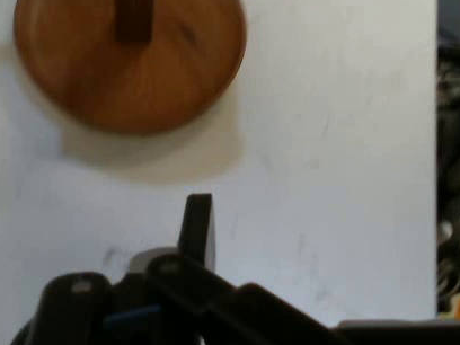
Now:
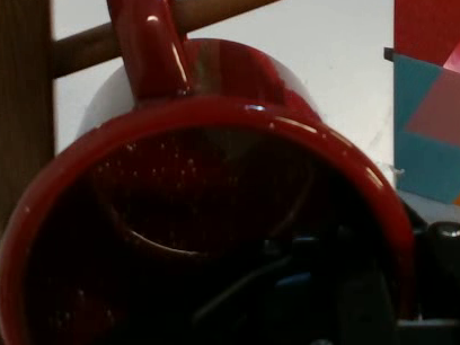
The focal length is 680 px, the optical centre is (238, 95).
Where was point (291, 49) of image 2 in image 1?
out of view
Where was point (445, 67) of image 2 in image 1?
out of view
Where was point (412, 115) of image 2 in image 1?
out of view
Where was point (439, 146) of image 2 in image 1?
out of view
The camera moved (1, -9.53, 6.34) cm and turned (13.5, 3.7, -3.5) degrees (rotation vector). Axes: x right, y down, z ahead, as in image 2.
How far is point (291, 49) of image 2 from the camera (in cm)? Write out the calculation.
In image 1: out of view, so can't triangulate
Estimated depth ~ 58.0 cm
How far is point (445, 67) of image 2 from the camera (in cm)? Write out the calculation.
In image 1: out of view, so can't triangulate
Estimated depth ~ 95.2 cm
